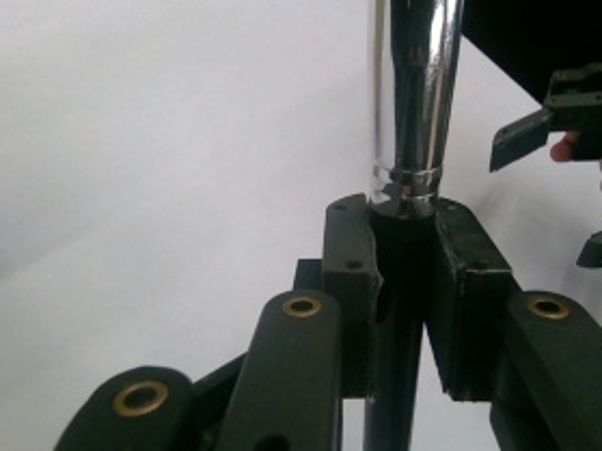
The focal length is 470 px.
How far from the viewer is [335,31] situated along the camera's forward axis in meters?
0.36

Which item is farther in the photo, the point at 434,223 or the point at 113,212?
the point at 113,212

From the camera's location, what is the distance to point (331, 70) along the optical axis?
333mm

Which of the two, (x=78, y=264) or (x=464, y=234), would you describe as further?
(x=78, y=264)

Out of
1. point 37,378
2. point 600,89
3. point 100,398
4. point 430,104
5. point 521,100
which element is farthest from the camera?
point 521,100

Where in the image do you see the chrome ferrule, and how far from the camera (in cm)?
(415, 78), 7.9 cm

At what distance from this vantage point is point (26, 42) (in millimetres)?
233

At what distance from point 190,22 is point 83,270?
180 millimetres

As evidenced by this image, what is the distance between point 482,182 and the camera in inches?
13.34

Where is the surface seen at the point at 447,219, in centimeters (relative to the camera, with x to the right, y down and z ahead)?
(3.1, -0.1, 9.5)

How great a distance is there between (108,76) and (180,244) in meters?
0.10

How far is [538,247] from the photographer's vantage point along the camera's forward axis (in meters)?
0.33

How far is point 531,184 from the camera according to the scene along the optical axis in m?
0.37

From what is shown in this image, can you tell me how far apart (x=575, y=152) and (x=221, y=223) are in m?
0.21

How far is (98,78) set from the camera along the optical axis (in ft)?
0.79

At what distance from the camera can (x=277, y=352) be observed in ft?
0.21

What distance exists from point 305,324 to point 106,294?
5.33 inches

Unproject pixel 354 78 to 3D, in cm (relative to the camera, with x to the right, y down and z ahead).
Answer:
(4.0, -10.7, 34.1)
